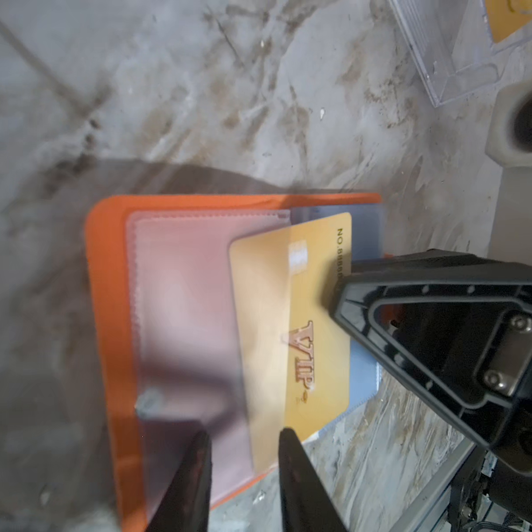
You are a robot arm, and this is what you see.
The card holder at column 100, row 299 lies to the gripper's left.
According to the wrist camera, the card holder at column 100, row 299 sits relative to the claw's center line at 49mm up.
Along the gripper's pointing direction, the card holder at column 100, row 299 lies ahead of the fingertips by 6mm.
